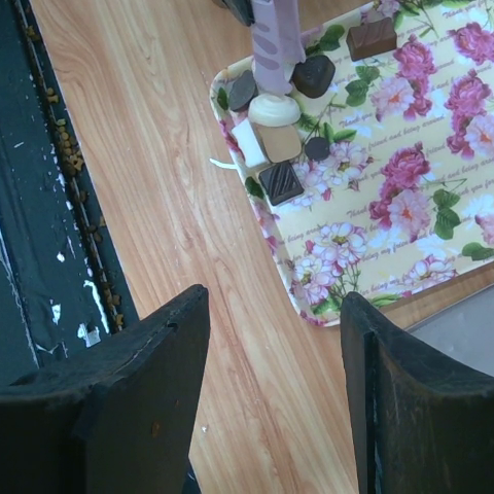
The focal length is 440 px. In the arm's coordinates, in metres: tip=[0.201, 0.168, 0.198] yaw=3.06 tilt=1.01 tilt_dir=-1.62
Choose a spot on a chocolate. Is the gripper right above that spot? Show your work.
Chocolate: at (373, 38)
Spot straight below the gripper: (298, 301)
Gap right in the picture ≈ 0.058 m
Gap up in the picture ≈ 0.196 m
Picture right, in the arm's axes = (cos(yaw), sin(yaw)) = (cos(3.06), sin(3.06)) = (-0.997, 0.082)
Picture up, in the arm's axes = (-sin(yaw), cos(yaw)) = (-0.082, -0.997)
Move = gap right · picture right + gap up · picture up = 0.058 · (-0.997, 0.082) + 0.196 · (-0.082, -0.997) = (-0.074, -0.191) m
Target = tip + move = (0.201, 0.168) + (-0.074, -0.191) = (0.127, -0.023) m
Length of the move = √((-0.074)² + (-0.191)²) = 0.205 m
Lined up (within 0.02 m)? 0.205 ≥ 0.02, so no
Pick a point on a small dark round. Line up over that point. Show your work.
Small dark round: at (318, 144)
Spot straight below the gripper: (298, 301)
Gap right in the picture ≈ 0.016 m
Gap up in the picture ≈ 0.117 m
Picture right, in the arm's axes = (cos(yaw), sin(yaw)) = (cos(3.06), sin(3.06)) = (-0.997, 0.082)
Picture up, in the arm's axes = (-sin(yaw), cos(yaw)) = (-0.082, -0.997)
Move = gap right · picture right + gap up · picture up = 0.016 · (-0.997, 0.082) + 0.117 · (-0.082, -0.997) = (-0.026, -0.115) m
Target = tip + move = (0.201, 0.168) + (-0.026, -0.115) = (0.175, 0.053) m
Length of the move = √((-0.026)² + (-0.115)²) = 0.118 m
Already lined up (within 0.02 m)? 0.118 ≥ 0.02, so no
